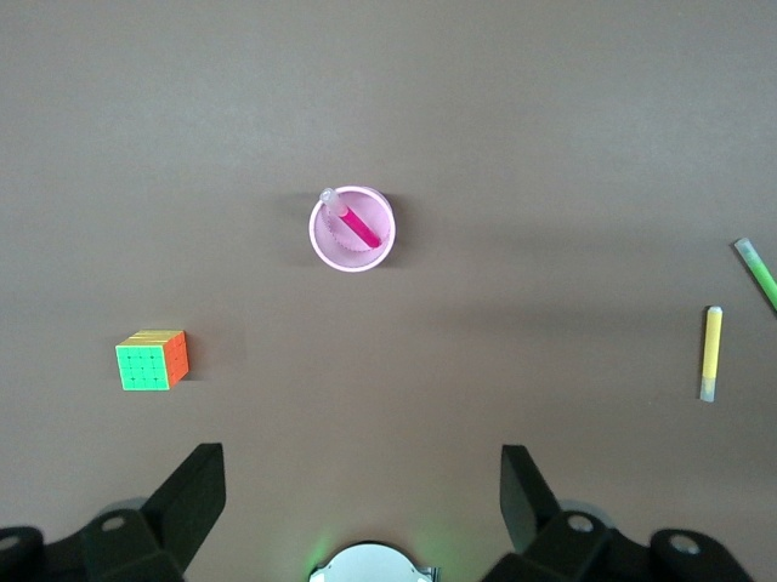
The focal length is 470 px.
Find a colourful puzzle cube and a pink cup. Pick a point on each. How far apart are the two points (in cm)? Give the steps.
Colourful puzzle cube: at (152, 358), depth ~ 56.9 cm
Pink cup: at (341, 249), depth ~ 57.3 cm
Offset across the image ~ 26.6 cm
Depth offset = 57.3 - 56.9 = 0.4 cm
Straight-line distance = sqrt(offset across the image**2 + depth offset**2) = sqrt(26.6**2 + 0.4**2) = 26.6 cm
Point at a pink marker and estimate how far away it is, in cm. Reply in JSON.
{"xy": [330, 199], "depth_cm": 48.0}
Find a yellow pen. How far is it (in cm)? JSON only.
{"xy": [716, 312], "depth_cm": 59.7}
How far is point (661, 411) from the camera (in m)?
0.642
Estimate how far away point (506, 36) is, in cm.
52.6
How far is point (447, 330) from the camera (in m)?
0.616
